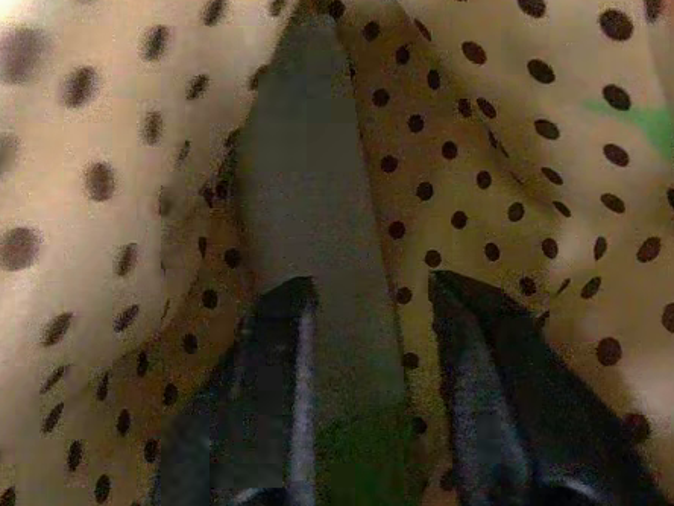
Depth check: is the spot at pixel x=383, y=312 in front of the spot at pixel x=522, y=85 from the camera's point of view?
No
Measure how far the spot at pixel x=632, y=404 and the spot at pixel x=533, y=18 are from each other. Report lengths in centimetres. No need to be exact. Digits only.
6
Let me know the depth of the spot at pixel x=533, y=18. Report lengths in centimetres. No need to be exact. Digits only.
9
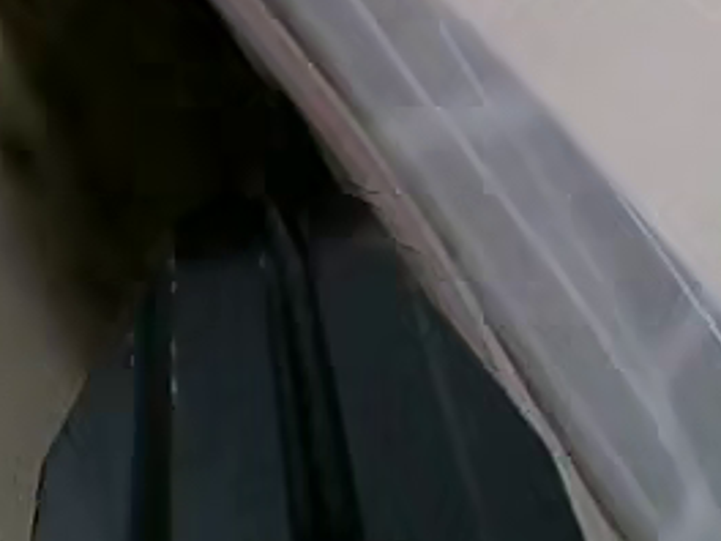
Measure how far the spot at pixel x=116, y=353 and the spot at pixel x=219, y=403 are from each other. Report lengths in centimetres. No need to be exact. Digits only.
1
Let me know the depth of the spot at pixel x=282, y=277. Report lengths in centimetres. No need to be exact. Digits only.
8
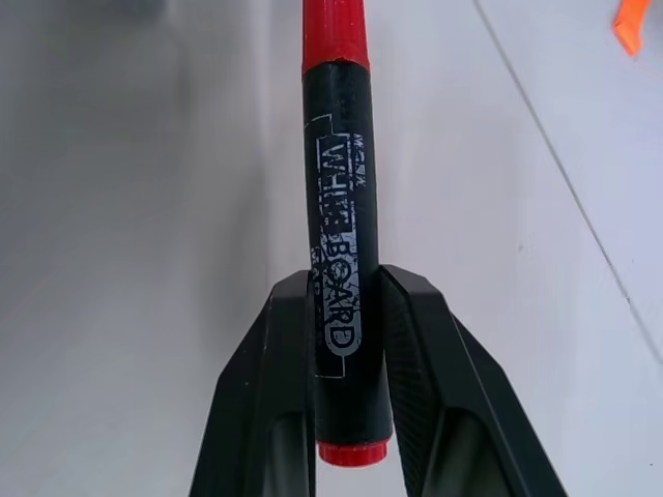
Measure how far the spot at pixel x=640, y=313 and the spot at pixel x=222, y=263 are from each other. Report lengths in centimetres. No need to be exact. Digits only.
24
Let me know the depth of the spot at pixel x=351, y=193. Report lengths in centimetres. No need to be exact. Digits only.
9
